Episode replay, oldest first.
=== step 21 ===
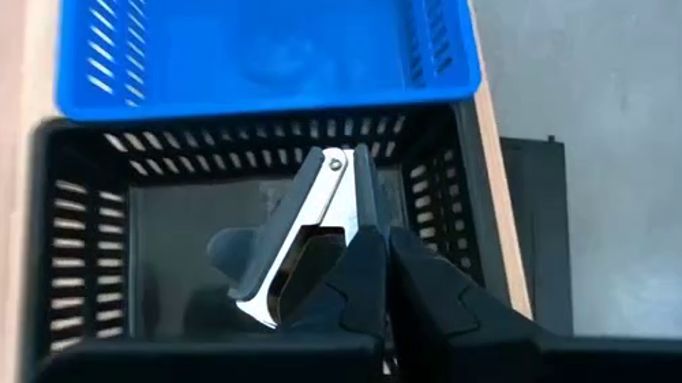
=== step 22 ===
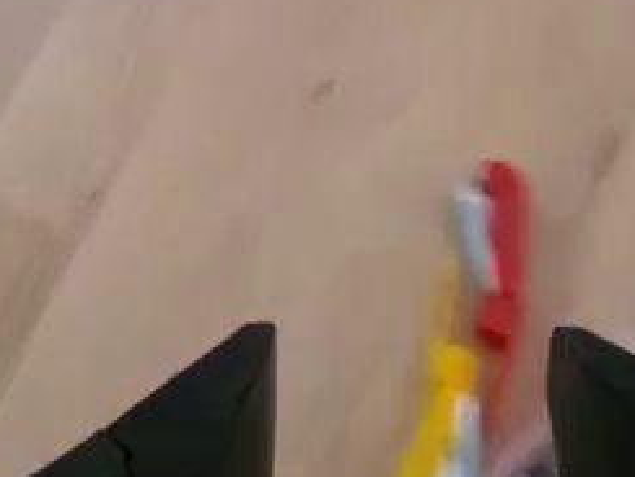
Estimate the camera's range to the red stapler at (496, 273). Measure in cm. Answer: approximately 22.5 cm
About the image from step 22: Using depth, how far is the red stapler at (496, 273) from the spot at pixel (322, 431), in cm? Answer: approximately 6.4 cm
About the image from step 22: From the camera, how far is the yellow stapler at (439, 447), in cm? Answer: approximately 21.9 cm
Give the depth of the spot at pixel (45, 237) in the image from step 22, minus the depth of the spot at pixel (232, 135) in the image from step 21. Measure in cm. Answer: 10.0 cm
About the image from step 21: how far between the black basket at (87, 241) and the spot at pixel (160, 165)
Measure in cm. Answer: approximately 4.0 cm
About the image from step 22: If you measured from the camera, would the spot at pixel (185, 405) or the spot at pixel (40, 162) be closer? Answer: the spot at pixel (185, 405)
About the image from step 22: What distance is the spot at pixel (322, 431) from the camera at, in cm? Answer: approximately 23.0 cm
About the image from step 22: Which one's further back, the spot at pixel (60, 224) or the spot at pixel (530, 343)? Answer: the spot at pixel (60, 224)
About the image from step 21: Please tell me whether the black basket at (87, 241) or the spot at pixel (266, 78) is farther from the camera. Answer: the spot at pixel (266, 78)
